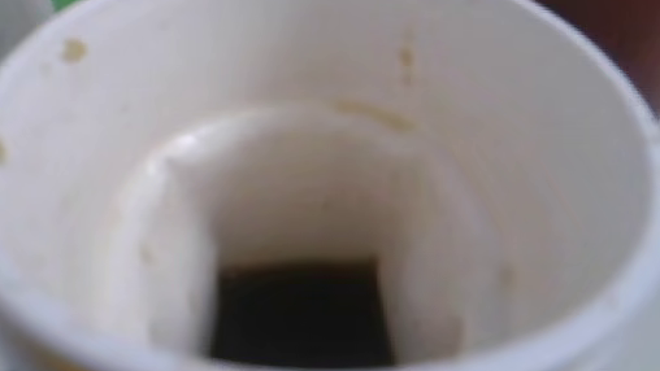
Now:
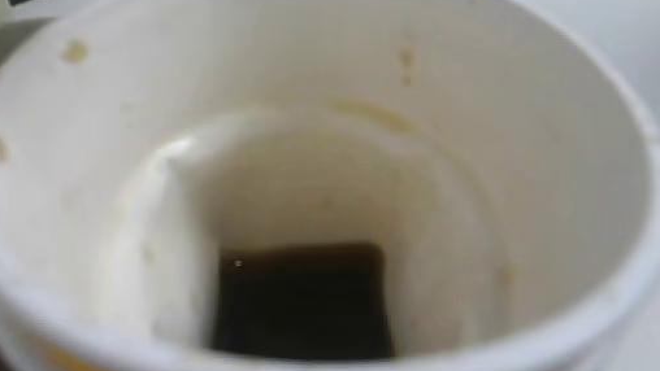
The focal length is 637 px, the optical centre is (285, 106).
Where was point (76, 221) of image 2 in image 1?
moved
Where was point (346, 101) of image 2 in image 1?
moved
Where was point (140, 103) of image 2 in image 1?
moved
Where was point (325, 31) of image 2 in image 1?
moved
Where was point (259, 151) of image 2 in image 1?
moved
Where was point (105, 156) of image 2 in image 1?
moved
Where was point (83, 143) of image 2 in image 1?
moved
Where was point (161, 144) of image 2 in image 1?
moved
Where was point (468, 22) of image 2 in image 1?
moved
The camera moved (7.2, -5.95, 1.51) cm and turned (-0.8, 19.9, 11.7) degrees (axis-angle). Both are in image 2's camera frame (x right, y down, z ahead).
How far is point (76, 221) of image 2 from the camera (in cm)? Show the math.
Match in image 1: it moved, so can't triangulate
Estimated depth ≈ 7.8 cm
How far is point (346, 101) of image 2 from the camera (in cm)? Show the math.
Match in image 1: it moved, so can't triangulate
Estimated depth ≈ 9.9 cm
